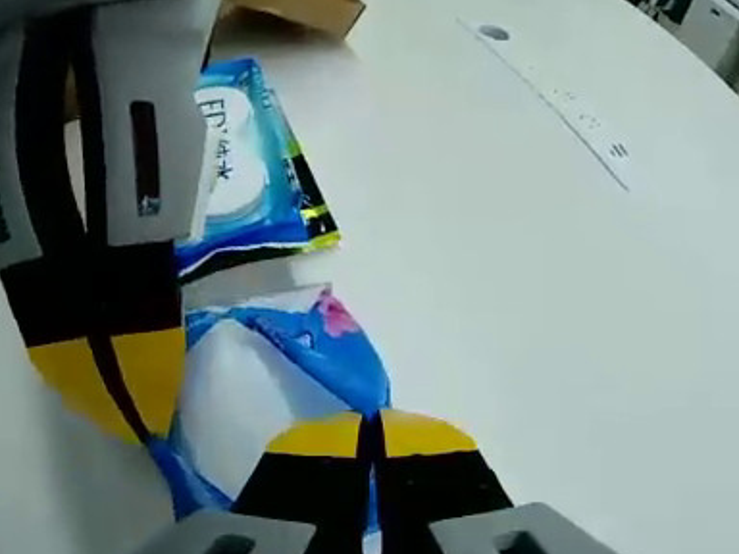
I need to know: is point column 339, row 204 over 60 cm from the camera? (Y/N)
N

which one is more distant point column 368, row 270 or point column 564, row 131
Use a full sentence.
Between point column 368, row 270 and point column 564, row 131, the object deeper in the scene is point column 564, row 131.

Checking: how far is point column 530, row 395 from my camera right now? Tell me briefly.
Point column 530, row 395 is at a depth of 20.4 cm.

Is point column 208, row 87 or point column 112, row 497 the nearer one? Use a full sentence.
When point column 208, row 87 and point column 112, row 497 are compared by distance to the camera, the closer is point column 112, row 497.

